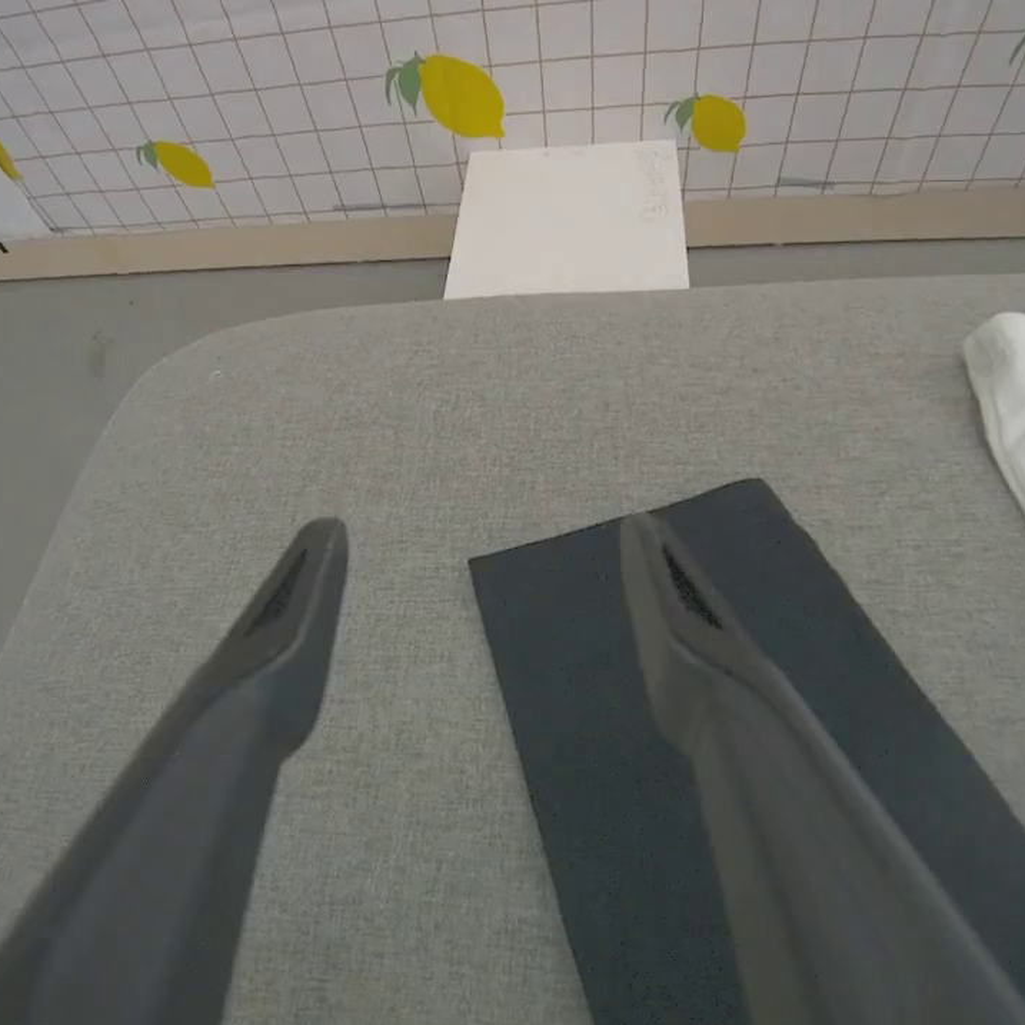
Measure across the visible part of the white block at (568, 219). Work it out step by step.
Real span ≈ 21.6 cm
Opposite edges: (458, 226), (681, 213)
Span in the image = √((681 - 458)² + (226 - 213)²) = 223 px
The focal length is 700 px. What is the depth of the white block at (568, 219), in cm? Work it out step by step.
Depth = focal length · real span / span in the image = 700 · 21.6 / 223 = 67.8 cm
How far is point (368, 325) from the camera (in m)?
0.35
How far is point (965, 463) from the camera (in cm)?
24.6
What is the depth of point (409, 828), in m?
0.21
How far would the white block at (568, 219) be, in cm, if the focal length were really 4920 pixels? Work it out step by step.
Depth = focal length · real span / span in the image = 4920 · 21.6 / 223 = 476.6 cm
